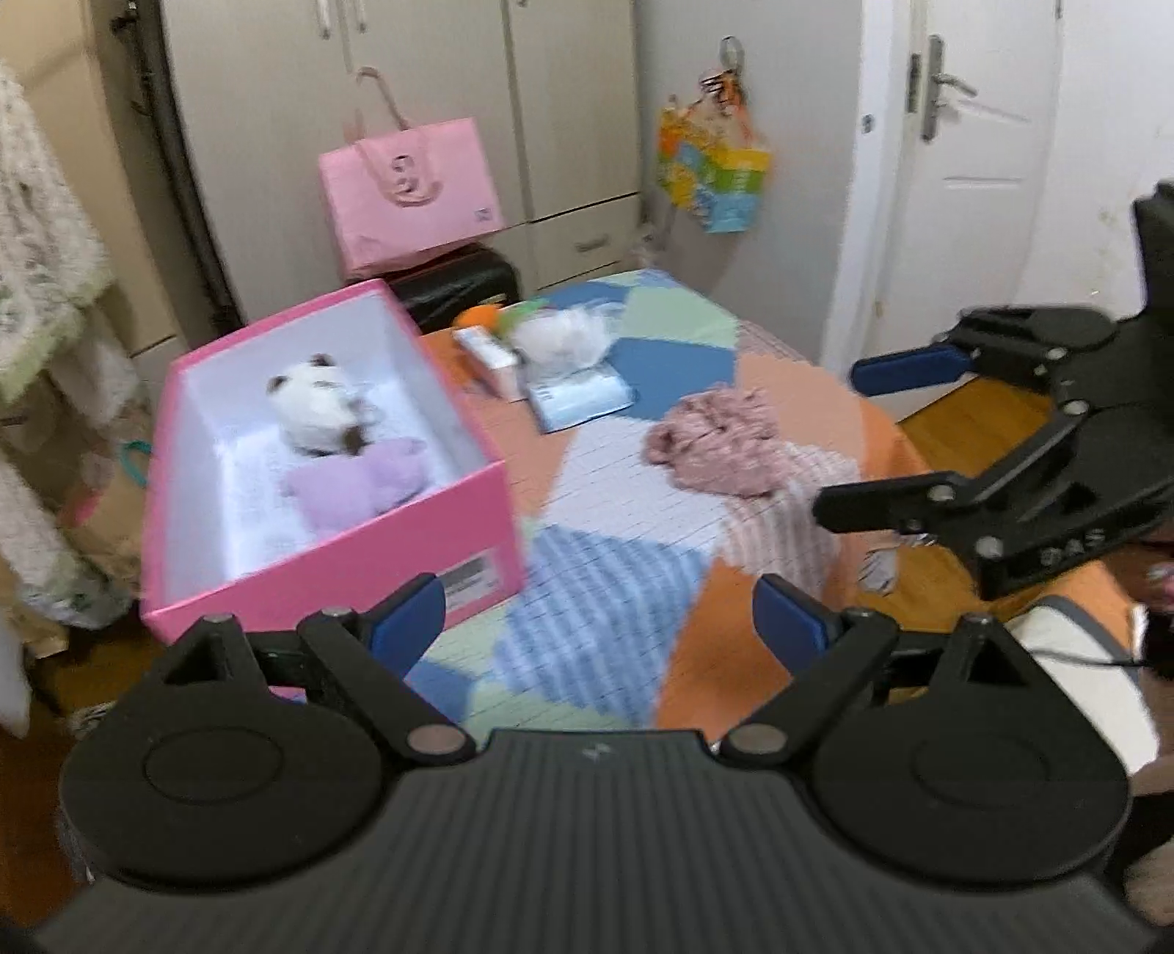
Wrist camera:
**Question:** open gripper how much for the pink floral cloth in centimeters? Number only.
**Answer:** 10.4

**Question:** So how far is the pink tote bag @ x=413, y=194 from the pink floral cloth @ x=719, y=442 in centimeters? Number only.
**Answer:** 84.6

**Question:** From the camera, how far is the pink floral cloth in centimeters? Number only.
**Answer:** 38.8

